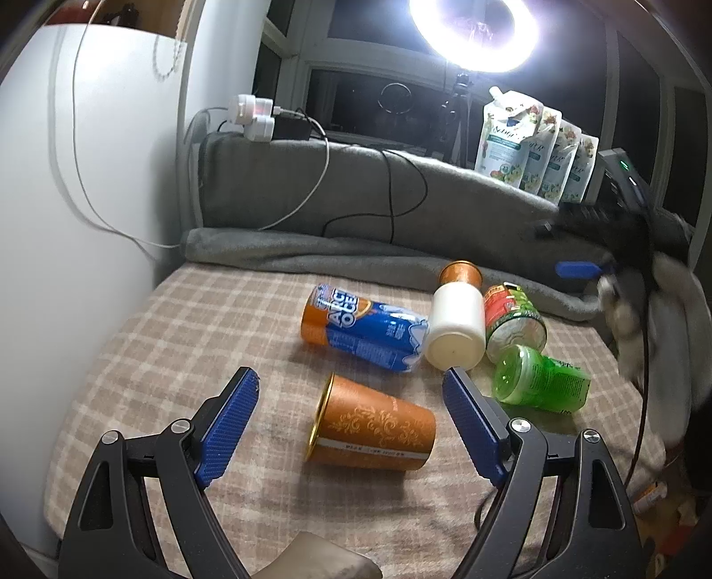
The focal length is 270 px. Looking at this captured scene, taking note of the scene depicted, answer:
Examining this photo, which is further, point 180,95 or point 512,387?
point 180,95

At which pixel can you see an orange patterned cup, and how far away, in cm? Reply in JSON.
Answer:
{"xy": [372, 430], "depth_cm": 16.4}

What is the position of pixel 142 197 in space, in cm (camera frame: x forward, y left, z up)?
(31.4, 32.5, 15.2)

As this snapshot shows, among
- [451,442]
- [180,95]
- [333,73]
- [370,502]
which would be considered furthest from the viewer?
[333,73]

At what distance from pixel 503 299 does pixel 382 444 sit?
9.99 inches

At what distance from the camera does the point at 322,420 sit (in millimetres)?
158

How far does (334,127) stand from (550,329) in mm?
1118

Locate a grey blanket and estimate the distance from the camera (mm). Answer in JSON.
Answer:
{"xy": [401, 209], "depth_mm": 414}

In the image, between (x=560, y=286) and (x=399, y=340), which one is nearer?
(x=399, y=340)

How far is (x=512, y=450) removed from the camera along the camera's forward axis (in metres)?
0.064

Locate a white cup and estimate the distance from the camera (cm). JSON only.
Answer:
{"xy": [456, 332], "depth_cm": 26.6}

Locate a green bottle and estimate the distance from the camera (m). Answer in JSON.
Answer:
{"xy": [541, 379], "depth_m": 0.227}

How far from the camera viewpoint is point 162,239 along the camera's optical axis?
0.396m

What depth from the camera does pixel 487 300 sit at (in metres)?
0.349

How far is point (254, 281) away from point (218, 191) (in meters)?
0.179

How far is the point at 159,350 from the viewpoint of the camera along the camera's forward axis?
24.7 cm

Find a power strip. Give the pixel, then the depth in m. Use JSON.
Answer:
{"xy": [256, 118], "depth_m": 0.331}

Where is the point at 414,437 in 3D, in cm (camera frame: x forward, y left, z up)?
(16.7, -4.4, -9.8)

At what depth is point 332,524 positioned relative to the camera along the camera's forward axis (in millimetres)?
146

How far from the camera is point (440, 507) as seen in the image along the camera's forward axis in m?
0.162

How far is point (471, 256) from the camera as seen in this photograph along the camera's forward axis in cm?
45.2

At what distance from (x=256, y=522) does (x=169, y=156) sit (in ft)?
1.702

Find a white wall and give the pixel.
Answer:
(67, 223)
